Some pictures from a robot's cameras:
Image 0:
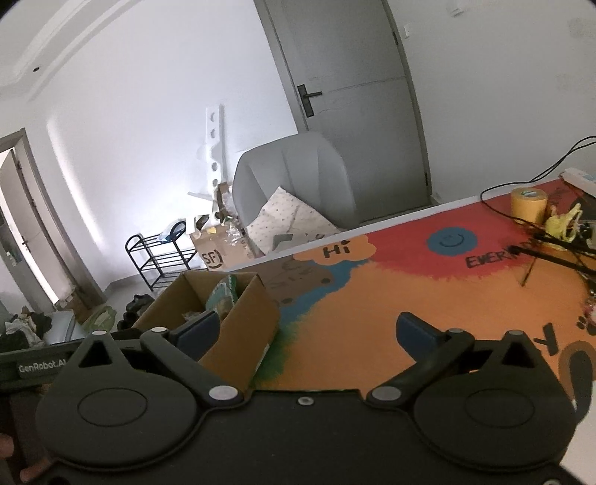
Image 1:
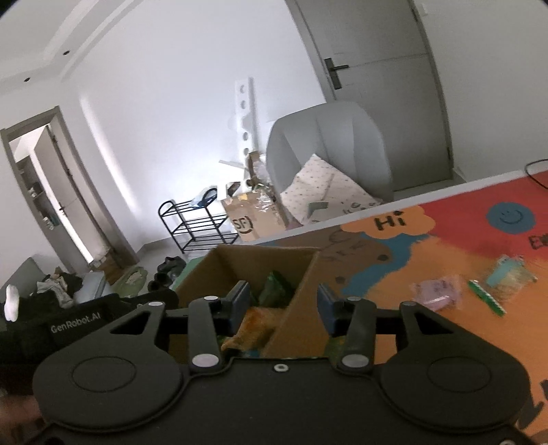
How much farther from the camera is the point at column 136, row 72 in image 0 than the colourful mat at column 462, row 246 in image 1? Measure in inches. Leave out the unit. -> 47.8
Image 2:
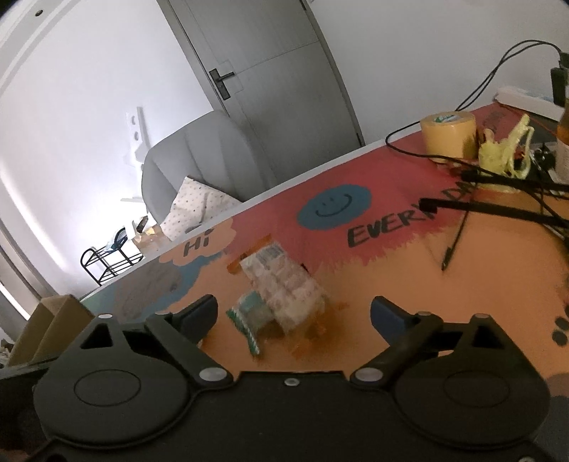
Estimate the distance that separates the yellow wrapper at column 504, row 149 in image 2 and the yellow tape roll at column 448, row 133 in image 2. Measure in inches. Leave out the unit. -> 3.2
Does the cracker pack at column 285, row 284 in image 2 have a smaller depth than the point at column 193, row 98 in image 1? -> Yes
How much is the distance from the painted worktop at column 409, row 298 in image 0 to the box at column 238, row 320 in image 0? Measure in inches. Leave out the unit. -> 9.4
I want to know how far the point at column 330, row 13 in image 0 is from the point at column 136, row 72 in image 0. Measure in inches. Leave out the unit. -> 58.5
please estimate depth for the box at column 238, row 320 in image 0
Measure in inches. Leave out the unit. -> 12.1
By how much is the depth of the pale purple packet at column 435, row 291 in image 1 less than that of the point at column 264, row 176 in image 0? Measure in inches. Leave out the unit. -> 34.8
